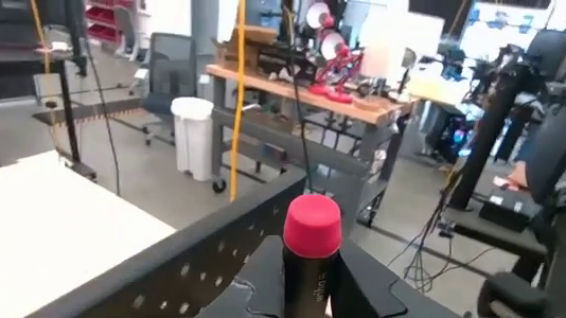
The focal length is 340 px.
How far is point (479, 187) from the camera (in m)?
1.030
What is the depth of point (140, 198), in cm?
264.5
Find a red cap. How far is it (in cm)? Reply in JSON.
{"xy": [313, 228], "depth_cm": 8.6}
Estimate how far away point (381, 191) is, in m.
2.443
